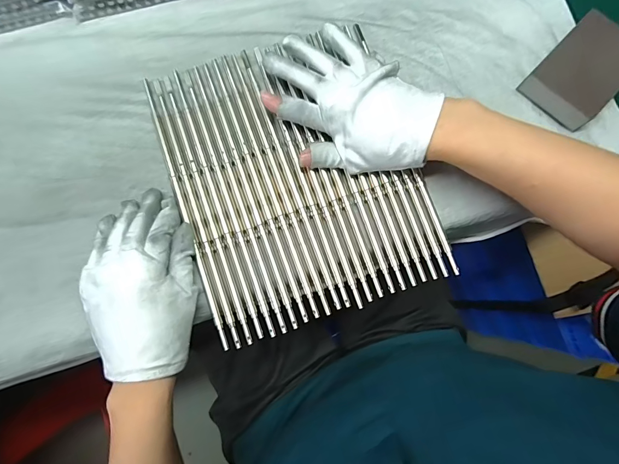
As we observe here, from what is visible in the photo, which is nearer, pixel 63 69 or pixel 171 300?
pixel 171 300

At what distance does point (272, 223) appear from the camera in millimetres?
306

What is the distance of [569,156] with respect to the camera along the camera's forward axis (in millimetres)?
256

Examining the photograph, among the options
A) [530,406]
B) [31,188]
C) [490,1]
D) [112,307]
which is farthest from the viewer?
[490,1]

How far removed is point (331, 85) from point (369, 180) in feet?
0.296

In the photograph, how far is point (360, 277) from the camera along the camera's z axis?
298 mm

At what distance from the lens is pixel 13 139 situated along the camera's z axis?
12.71 inches

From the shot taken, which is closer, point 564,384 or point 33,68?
point 564,384

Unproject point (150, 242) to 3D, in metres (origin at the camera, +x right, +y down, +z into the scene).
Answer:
(-0.127, 0.008, 0.276)

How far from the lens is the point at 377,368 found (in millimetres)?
293

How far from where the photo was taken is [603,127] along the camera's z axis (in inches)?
13.09

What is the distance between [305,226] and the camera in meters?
0.307

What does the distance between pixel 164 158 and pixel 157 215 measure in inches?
2.30

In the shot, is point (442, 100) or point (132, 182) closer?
point (442, 100)

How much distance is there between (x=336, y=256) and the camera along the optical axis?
0.991 ft

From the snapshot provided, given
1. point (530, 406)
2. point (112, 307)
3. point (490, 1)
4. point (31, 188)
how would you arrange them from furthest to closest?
point (490, 1) > point (31, 188) > point (112, 307) > point (530, 406)

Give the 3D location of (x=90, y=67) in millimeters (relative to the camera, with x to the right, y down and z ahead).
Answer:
(-212, -159, 334)

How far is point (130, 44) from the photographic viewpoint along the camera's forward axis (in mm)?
344

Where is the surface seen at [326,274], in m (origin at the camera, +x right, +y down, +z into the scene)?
(0.014, 0.037, 0.299)

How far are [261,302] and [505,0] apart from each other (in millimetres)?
387

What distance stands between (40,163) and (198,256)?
0.176m

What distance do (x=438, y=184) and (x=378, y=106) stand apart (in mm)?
92
